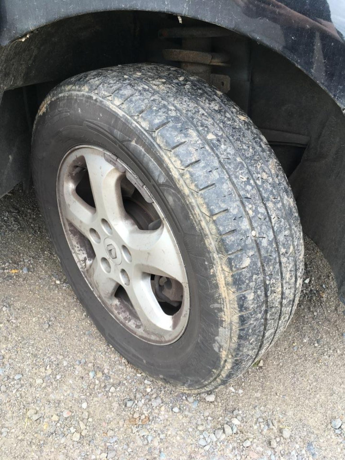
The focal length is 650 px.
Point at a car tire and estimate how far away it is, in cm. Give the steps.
Location: (191, 204)
Edge pixels: (103, 71), (253, 363)
Apparent size = sqrt((253 - 103)^2 + (363 - 71)^2) = 328 px
Real size ≈ 59.6 cm
Distance from the camera = focal length * real size / apparent size = 650 * 59.6 / 328 = 118.1 cm
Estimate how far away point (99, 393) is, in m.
1.44
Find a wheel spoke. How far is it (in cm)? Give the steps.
Location: (105, 186)
Edge pixels: (90, 149), (117, 221)
Apparent size = sqrt((117 - 90)^2 + (221 - 149)^2) = 77 px
Real size ≈ 15.6 cm
Distance from the camera = focal length * real size / apparent size = 650 * 15.6 / 77 = 131.7 cm
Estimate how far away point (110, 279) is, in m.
1.45
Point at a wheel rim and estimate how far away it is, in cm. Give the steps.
Location: (123, 245)
Edge pixels: (74, 148), (172, 342)
Apparent size = sqrt((172 - 74)^2 + (342 - 148)^2) = 217 px
Real size ≈ 45.8 cm
Distance from the camera = focal length * real size / apparent size = 650 * 45.8 / 217 = 137.2 cm
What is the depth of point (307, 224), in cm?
141.8
